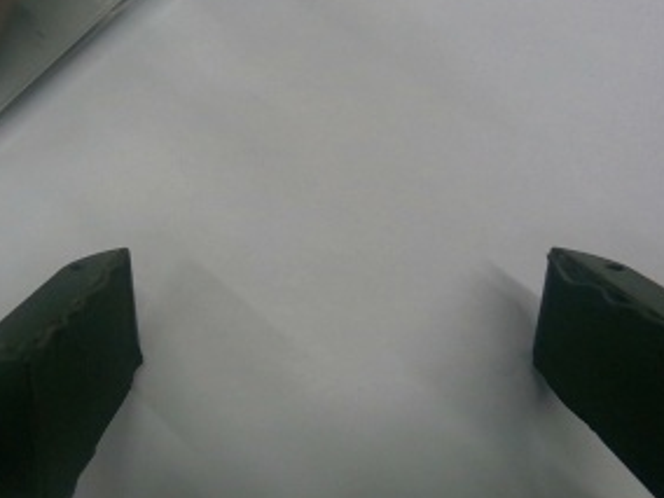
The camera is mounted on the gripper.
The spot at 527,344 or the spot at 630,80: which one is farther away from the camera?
The spot at 630,80 is deeper.
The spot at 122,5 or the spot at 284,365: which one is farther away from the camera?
The spot at 122,5 is deeper.
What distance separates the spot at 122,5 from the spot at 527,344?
Approximately 12.5 cm.
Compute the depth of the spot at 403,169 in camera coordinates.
About 11.7 cm.
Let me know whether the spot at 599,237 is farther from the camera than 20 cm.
nope
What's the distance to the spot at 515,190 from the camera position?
About 11.7 cm.
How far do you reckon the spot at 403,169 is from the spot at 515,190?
roughly 2.5 cm
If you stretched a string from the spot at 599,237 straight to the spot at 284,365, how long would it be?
Around 7.4 cm, point to point.
